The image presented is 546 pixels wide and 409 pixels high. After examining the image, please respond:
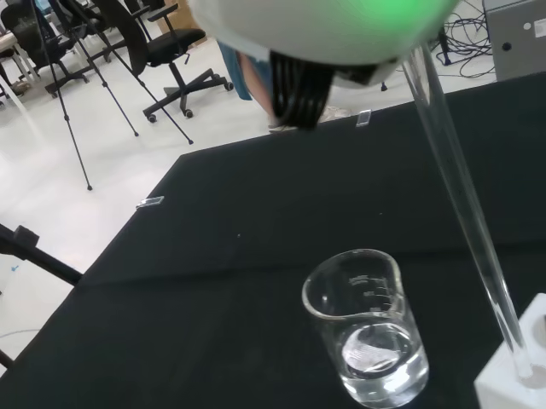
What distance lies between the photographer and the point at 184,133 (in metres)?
3.19

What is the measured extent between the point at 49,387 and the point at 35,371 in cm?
4.3

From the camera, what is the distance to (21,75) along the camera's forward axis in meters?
6.33

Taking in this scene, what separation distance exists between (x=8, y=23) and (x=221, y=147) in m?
6.07

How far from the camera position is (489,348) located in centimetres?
38.4

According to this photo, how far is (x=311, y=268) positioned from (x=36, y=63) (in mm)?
6486

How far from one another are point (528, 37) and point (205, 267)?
1.80 metres

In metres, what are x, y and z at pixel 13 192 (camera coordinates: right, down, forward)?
(-1.760, -0.088, 3.530)

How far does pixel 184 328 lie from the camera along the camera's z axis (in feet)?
1.75

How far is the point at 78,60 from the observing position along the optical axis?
613.5cm

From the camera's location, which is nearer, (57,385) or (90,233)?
(57,385)

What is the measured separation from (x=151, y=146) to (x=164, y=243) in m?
2.67

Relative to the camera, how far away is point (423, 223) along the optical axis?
52.8cm

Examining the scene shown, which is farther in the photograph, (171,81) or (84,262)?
(171,81)

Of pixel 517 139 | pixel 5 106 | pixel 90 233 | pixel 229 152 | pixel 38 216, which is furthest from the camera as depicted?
pixel 5 106

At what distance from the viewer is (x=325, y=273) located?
14.83 inches

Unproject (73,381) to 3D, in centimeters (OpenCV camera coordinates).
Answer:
(-20.2, 17.7, 52.7)

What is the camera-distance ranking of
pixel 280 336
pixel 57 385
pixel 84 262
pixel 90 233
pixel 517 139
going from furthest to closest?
pixel 90 233 > pixel 84 262 > pixel 517 139 > pixel 57 385 > pixel 280 336

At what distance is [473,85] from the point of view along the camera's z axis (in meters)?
2.38

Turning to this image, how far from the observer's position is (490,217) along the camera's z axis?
49.9 centimetres

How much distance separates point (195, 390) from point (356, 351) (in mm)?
168

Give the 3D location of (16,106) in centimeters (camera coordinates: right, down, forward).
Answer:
(-291.4, -111.0, 592.2)

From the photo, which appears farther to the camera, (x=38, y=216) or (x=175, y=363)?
(x=38, y=216)
